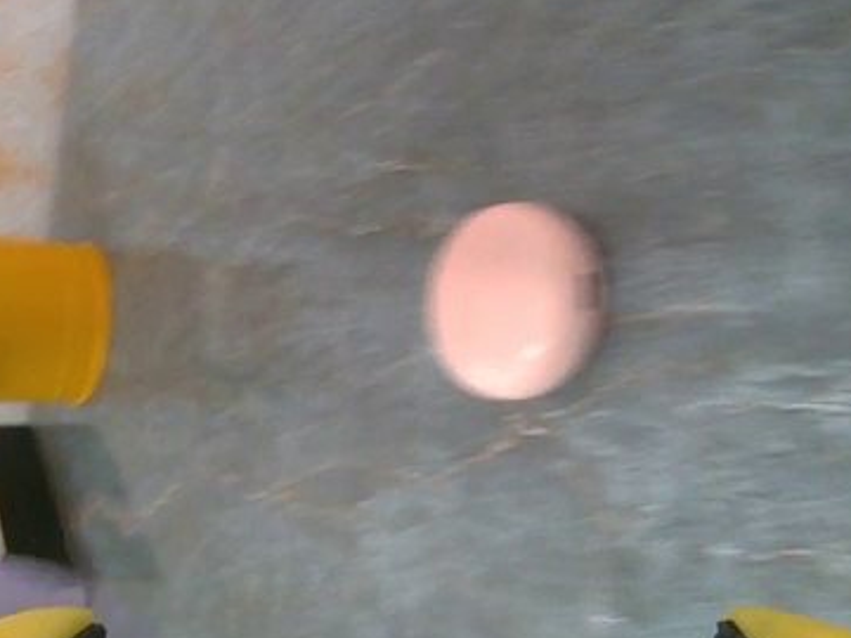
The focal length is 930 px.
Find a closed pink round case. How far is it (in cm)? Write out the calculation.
Location: (516, 301)
Edges: (515, 202), (515, 400)
Size in pixels = 400 - 202 = 198 px
Actual size: about 4.9 cm
Distance from the camera = focal length * actual size / size in pixels = 930 * 4.9 / 198 = 23.0 cm
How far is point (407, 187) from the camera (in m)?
0.290
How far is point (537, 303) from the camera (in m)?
0.216
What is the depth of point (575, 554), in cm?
22.6
